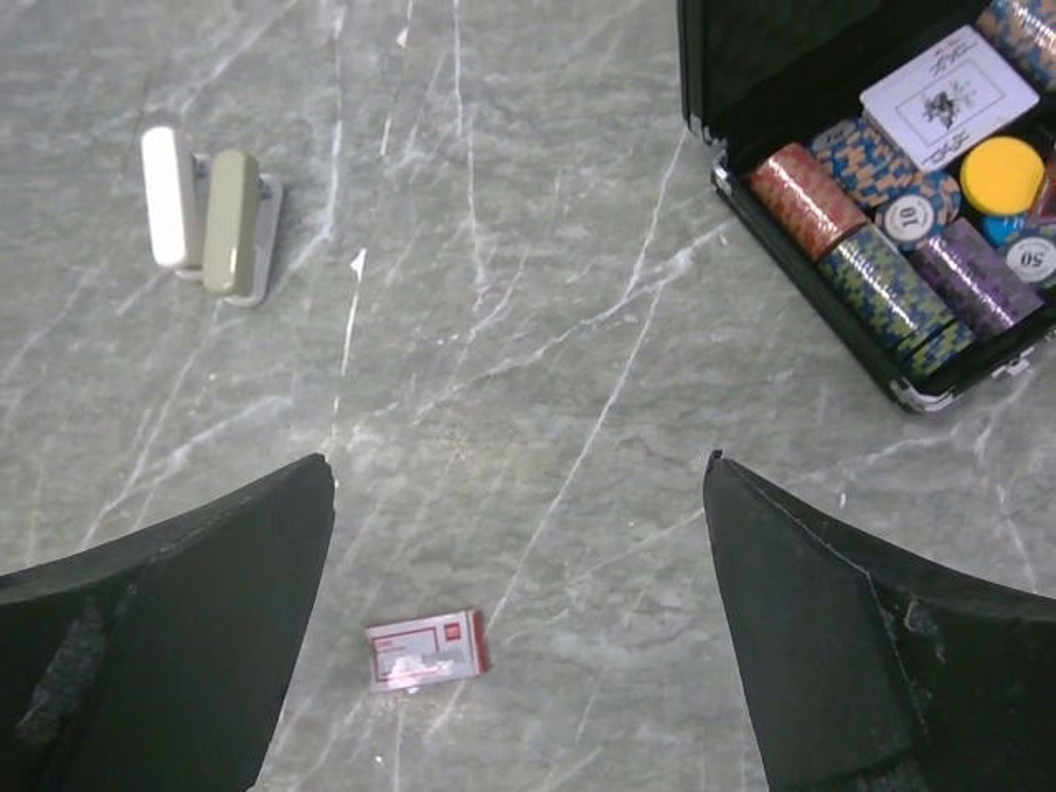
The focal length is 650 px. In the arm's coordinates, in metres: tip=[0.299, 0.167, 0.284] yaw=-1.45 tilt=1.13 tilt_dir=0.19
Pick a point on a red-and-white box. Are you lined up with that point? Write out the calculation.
Red-and-white box: pixel (431, 650)
Going straight down, the gripper lands at: (606, 528)
Offset right in the picture ≈ -0.108 m
Offset up in the picture ≈ -0.075 m
Picture right, in the arm's axes = (cos(yaw), sin(yaw)) = (cos(-1.45), sin(-1.45)) = (0.121, -0.993)
Picture up, in the arm's axes = (-sin(yaw), cos(yaw)) = (0.993, 0.121)
Move = offset right * picture right + offset up * picture up = -0.108 * (0.121, -0.993) + (-0.075) * (0.993, 0.121) = (-0.088, 0.098) m
New position = tip + move = (0.299, 0.167) + (-0.088, 0.098) = (0.211, 0.265) m
Length of the move = sqrt((-0.088)^2 + 0.098^2) = 0.132 m
Lined up (within 0.02 m)? 0.132 >= 0.02, so no
